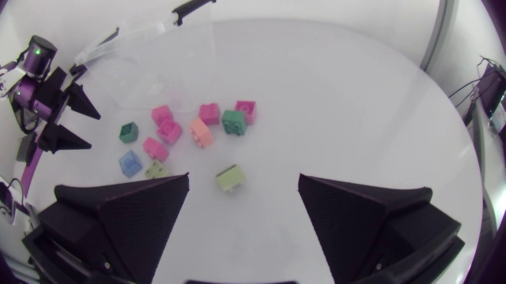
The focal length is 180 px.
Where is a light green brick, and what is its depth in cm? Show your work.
Location: (231, 177)
Opposite edges: (224, 169), (235, 186)
Size in the image = sqrt((235 - 224)^2 + (186 - 169)^2) = 20 px
Real size: about 2.3 cm
Distance = focal length * real size / size in the image = 180 * 2.3 / 20 = 20.7 cm
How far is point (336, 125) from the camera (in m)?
0.263
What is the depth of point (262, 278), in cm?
15.2
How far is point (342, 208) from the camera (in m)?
0.059
